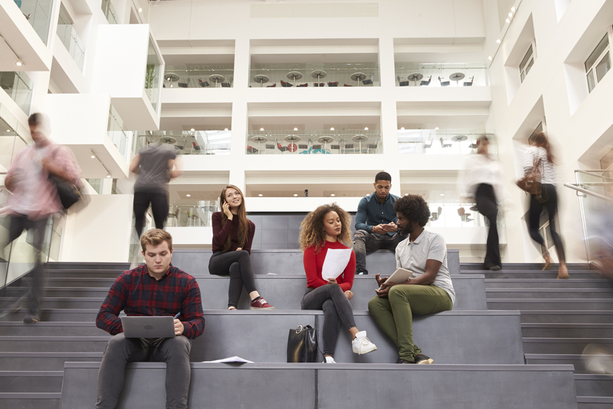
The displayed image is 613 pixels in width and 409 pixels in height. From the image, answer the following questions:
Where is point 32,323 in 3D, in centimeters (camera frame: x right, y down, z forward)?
(-207, 90, 380)

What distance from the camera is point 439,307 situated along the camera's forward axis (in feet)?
10.8

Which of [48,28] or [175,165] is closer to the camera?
[175,165]

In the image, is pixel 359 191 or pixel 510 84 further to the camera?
pixel 359 191

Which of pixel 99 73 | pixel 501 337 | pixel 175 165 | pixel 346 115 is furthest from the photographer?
pixel 346 115

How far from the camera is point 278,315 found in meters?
3.33

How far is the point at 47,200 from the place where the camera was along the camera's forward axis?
13.4 ft

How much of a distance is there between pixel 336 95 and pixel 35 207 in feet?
41.9

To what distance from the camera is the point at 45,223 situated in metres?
4.19

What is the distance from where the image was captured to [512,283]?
452 centimetres

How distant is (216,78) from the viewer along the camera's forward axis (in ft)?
53.6

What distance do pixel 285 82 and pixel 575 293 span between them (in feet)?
43.9

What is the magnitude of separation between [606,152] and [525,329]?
19.0 ft

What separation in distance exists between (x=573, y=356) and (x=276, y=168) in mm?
12205

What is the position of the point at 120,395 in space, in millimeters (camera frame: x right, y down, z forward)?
(-987, 1012, 2670)

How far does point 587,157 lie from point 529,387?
23.5ft

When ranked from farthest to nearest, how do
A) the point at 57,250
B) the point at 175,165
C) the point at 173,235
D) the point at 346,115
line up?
the point at 346,115 → the point at 173,235 → the point at 57,250 → the point at 175,165

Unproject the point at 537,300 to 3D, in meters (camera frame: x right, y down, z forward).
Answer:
(1.88, 0.78, 4.11)

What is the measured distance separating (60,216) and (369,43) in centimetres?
1407

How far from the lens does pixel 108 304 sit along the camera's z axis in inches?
112

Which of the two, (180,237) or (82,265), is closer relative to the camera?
(82,265)

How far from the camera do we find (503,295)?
4277 millimetres

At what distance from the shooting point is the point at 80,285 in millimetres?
4762
